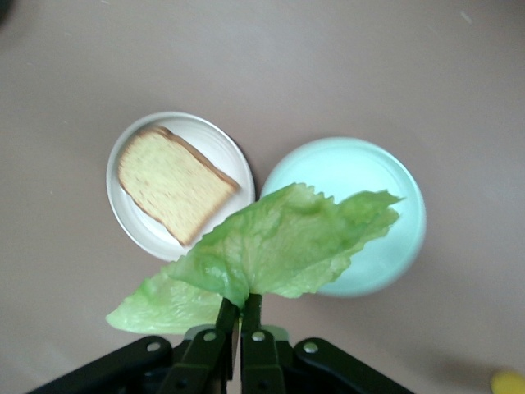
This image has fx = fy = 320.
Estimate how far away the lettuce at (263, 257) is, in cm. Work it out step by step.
Physical span ≈ 13.8 cm
Endpoints: (132, 330), (385, 191)
Apparent span = √((385 − 132)² + (330 − 191)²) = 289 px
Distance = focal length × physical span ÷ apparent span = 320 × 13.8 ÷ 289 = 15.3 cm
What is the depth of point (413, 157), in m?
0.388
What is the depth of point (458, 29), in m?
0.351
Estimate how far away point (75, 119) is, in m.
0.436
